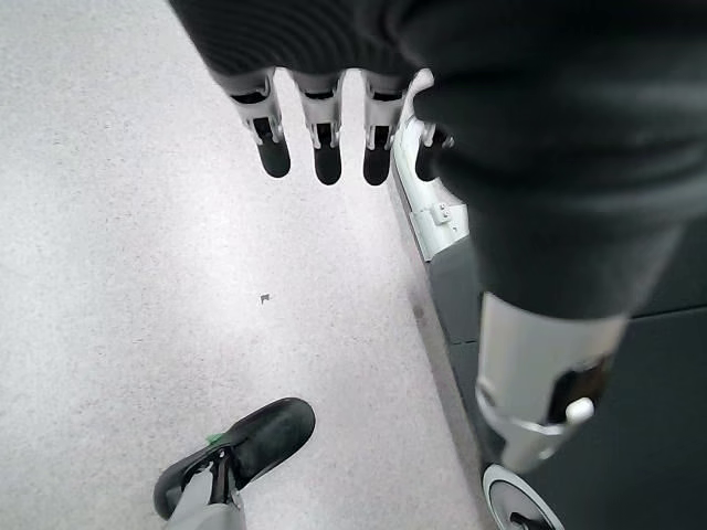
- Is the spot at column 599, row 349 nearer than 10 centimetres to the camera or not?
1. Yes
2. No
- 1
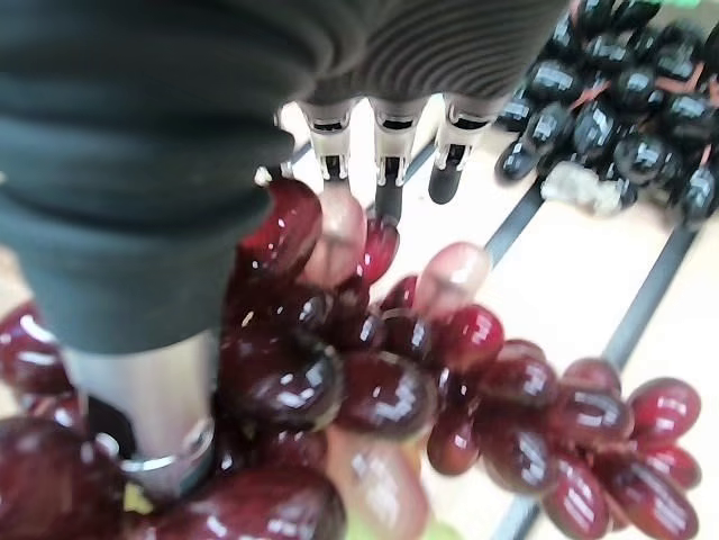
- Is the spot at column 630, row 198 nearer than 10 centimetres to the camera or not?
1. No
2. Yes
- 1
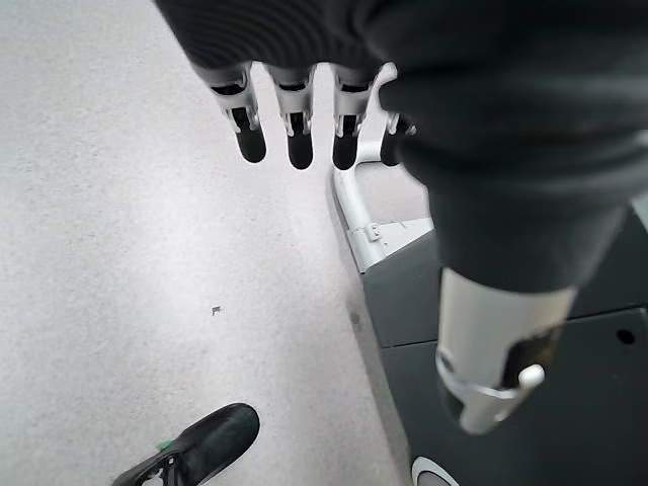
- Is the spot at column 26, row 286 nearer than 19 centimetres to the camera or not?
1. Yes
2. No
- 2
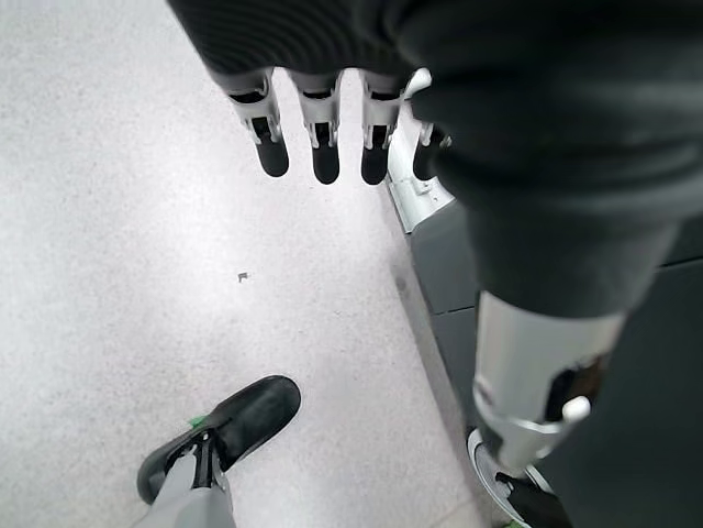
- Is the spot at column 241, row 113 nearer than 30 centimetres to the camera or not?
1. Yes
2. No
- 1
